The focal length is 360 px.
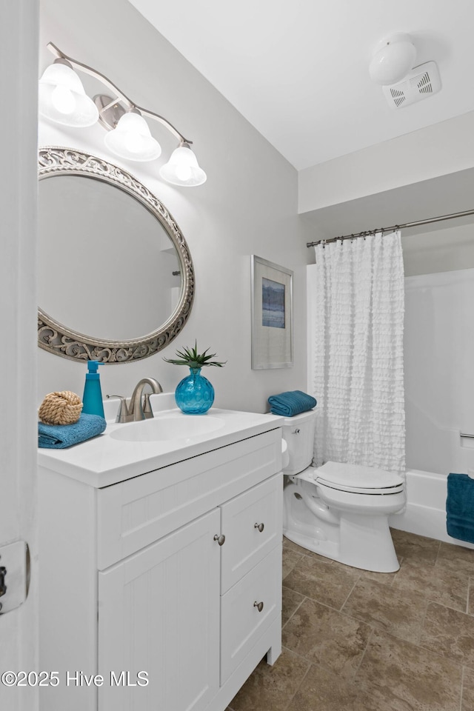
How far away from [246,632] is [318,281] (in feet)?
6.82

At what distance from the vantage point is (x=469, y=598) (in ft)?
5.46

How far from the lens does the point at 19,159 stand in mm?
341

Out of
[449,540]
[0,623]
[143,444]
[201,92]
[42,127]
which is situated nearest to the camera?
[0,623]

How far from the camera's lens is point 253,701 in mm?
1166

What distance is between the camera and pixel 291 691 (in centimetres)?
120

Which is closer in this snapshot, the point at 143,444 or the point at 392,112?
the point at 143,444

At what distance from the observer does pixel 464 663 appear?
1.31 m

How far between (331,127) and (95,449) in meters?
2.18

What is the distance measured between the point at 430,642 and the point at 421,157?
2.40 metres

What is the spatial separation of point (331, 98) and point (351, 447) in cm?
203

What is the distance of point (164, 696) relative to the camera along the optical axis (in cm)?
87

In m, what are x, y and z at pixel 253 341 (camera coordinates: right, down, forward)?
(0.09, -0.08, 2.04)

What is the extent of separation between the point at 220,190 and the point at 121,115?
61cm

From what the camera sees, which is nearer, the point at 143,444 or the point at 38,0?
the point at 38,0

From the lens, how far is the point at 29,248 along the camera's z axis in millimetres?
354

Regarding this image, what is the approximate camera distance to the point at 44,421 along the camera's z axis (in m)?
0.96

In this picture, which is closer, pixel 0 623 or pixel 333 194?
pixel 0 623

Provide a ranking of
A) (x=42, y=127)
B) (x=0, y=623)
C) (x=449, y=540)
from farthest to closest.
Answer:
(x=449, y=540)
(x=42, y=127)
(x=0, y=623)

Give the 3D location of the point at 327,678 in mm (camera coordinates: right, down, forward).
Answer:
(313, 1115, 1243)

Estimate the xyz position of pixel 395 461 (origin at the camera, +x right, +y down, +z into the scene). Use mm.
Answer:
(982, 655, 2238)

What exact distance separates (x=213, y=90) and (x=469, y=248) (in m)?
2.04

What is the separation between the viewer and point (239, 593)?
112cm
